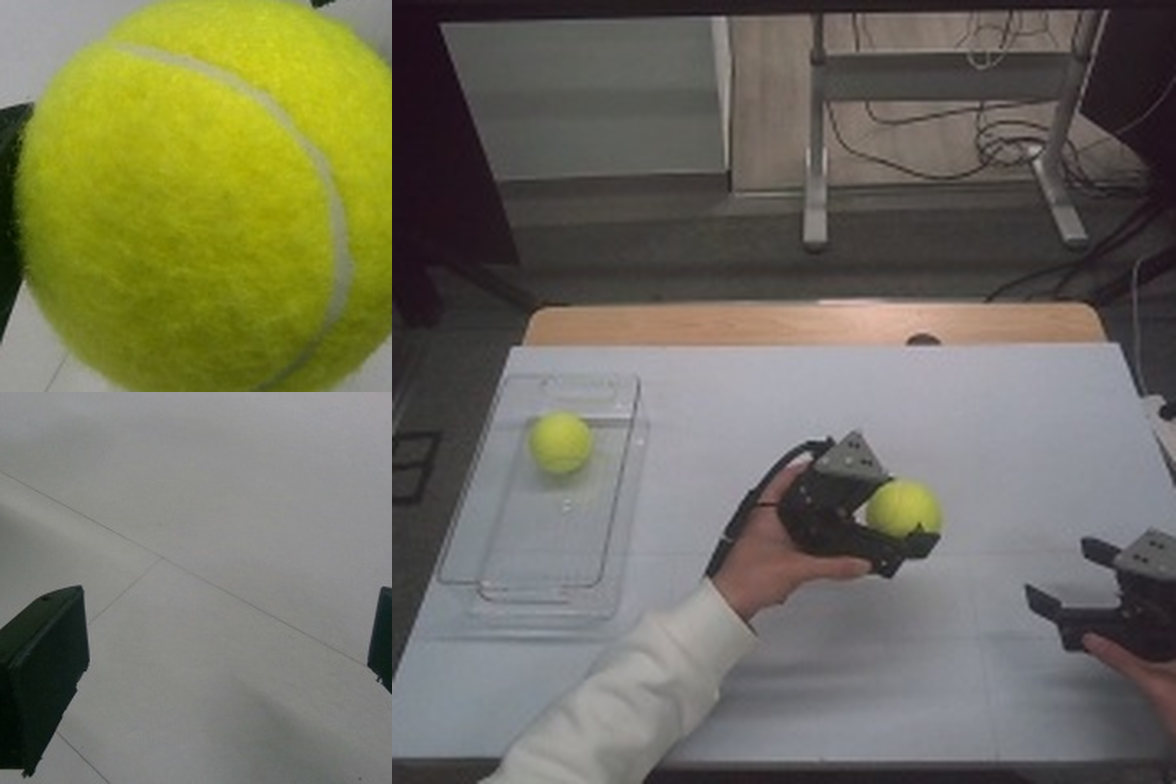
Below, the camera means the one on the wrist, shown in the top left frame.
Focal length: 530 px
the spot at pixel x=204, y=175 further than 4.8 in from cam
no
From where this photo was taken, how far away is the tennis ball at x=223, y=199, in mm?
The estimated depth of the tennis ball at x=223, y=199 from the camera is 65 mm.
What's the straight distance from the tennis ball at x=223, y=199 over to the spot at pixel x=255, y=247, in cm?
A straight line from the tennis ball at x=223, y=199 to the spot at pixel x=255, y=247 would be 0.7 cm long.
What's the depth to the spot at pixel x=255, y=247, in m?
Seen from the camera, the spot at pixel x=255, y=247 lies at a depth of 0.067 m.
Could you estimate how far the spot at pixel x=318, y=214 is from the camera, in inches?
The z-distance from the camera to the spot at pixel x=318, y=214 is 2.6 in.
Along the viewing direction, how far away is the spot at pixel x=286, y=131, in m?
The camera is separated from the spot at pixel x=286, y=131 by 0.065 m.
